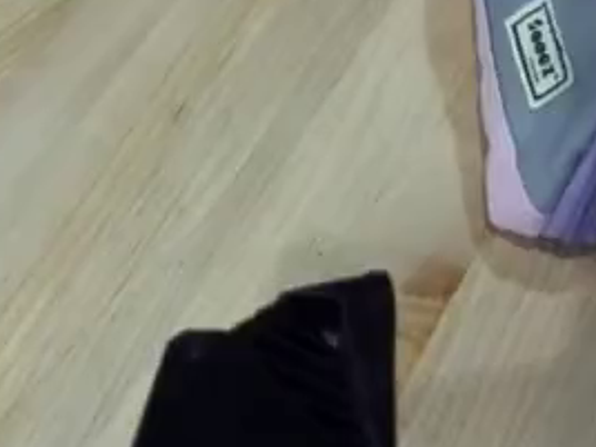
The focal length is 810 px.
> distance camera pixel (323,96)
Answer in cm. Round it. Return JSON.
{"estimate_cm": 36}
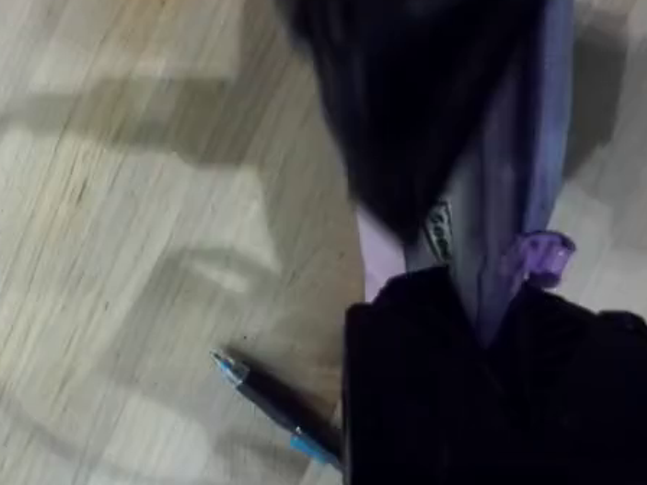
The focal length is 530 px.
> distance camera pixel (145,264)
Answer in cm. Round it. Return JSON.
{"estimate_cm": 24}
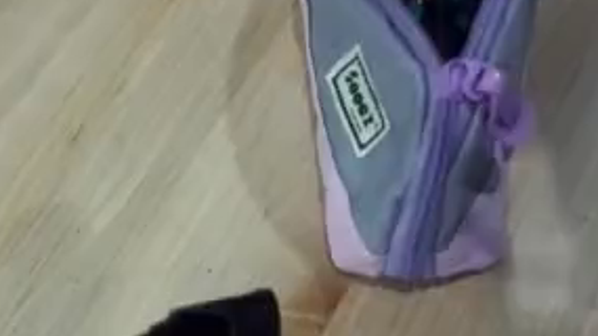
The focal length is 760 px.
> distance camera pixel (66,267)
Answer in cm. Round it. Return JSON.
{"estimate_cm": 33}
